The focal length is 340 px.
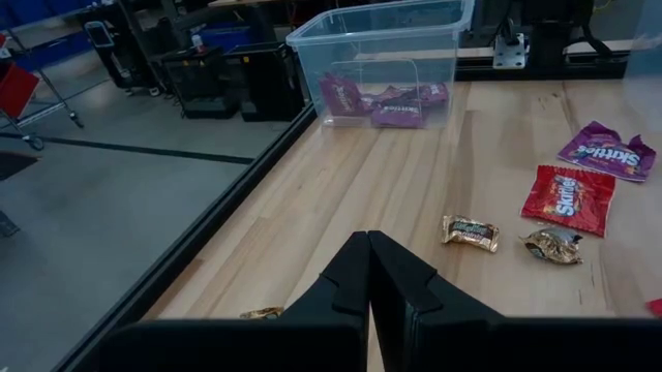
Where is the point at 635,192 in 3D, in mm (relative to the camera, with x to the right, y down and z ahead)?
(308, 4, 337)

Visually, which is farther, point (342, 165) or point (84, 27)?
point (84, 27)

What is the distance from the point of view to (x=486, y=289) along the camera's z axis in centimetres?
28.3

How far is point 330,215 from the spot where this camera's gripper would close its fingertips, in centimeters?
28.2

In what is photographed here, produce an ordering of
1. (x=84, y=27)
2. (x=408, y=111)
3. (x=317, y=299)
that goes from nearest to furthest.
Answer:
(x=317, y=299)
(x=408, y=111)
(x=84, y=27)

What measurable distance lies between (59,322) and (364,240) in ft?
6.188

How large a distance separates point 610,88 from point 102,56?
4456 millimetres

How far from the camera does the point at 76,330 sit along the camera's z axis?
1385 millimetres

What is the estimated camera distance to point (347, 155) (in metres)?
0.486

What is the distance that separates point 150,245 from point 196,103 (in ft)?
5.294

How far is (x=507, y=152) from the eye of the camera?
42.7 cm

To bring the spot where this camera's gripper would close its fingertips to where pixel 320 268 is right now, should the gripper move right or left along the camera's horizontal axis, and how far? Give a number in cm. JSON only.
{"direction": "left", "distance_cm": 2.3}

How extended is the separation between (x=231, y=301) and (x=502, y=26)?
27.21 inches

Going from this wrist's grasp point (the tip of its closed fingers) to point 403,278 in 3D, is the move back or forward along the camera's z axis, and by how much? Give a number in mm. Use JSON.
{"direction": "back", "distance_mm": 37}

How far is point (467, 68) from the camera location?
0.614 m

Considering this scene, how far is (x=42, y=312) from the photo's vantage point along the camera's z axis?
150.3 cm

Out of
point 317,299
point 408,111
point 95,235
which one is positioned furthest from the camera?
point 95,235

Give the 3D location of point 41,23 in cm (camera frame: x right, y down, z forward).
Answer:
(-315.1, -179.5, 359.1)

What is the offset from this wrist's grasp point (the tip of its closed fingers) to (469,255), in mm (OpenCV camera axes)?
(118, 44, 204)

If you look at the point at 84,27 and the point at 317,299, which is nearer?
the point at 317,299

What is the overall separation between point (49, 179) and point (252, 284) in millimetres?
3100

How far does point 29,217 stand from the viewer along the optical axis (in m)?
2.178

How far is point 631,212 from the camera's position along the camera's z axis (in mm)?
319

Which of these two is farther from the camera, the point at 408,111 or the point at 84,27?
the point at 84,27

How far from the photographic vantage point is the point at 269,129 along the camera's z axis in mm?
2544

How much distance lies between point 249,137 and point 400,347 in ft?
8.329

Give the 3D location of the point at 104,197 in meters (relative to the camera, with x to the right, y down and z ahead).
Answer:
(-1.512, 0.060, 2.200)
